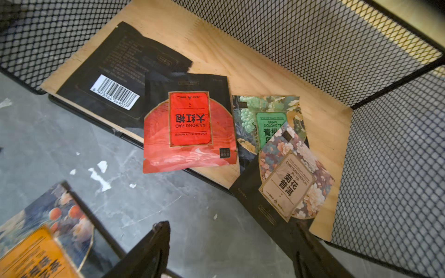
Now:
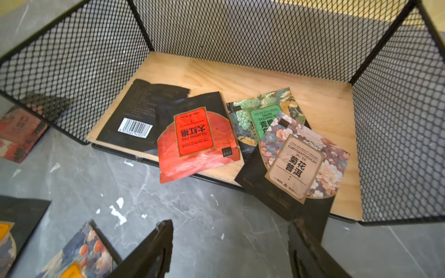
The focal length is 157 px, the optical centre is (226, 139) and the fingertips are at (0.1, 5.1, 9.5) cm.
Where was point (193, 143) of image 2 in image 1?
[189, 134]
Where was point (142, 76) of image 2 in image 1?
[132, 20]
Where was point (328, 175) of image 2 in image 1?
[314, 197]
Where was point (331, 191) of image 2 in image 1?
[312, 213]
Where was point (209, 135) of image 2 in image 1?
[208, 129]
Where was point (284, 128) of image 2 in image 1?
[286, 141]
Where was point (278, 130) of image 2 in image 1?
[280, 142]
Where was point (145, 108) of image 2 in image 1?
[132, 70]
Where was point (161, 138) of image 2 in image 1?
[149, 116]
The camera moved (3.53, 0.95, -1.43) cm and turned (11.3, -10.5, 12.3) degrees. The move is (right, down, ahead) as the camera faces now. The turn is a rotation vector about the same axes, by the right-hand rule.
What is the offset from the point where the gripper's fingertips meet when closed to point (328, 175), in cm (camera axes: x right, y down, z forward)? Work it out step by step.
In image 1: (314, 197)
Lens distortion: small
Corrected for the turn = (314, 197) rotated by (-11.3, 10.5, -12.3) degrees = (386, 218)
Parallax in x = 386 − 328 = 58 px
Pixels from centre = 386 − 226 = 160 px
Depth = (focal length × move right − pixels from centre × move ahead) / parallax = (157 × 3.53 − 160 × (-1.43)) / 58 = (554.21 − (-228.8)) / 58 = 783.01 / 58 = 13.5 cm
Right of the camera ≈ 8.8 cm
Down from the camera ≈ 2.8 cm
From the fingertips = (right, down, depth) − fingertips = (8.8, 2.8, 13.5) − (0.1, 5.1, 9.5) = (8.7, -2.3, 4.0) cm
Between the fingers? no
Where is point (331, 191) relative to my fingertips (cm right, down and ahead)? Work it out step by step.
In image 1: (312, 213)
Lens distortion: small
Corrected for the turn = (312, 213) rotated by (-11.3, 10.5, -12.3) degrees = (391, 240)
Parallax in x = 391 − 331 = 60 px
Pixels from centre = 391 − 226 = 165 px
Depth = (focal length × move right − pixels from centre × move ahead) / parallax = (157 × 3.53 − 165 × (-1.43)) / 60 = (554.21 − (-235.95)) / 60 = 790.16 / 60 = 13.2 cm
Right of the camera ≈ 8.8 cm
Down from the camera ≈ 4.0 cm
From the fingertips = (right, down, depth) − fingertips = (8.8, 4.0, 13.2) − (0.1, 5.1, 9.5) = (8.7, -1.1, 3.7) cm
Between the fingers? no
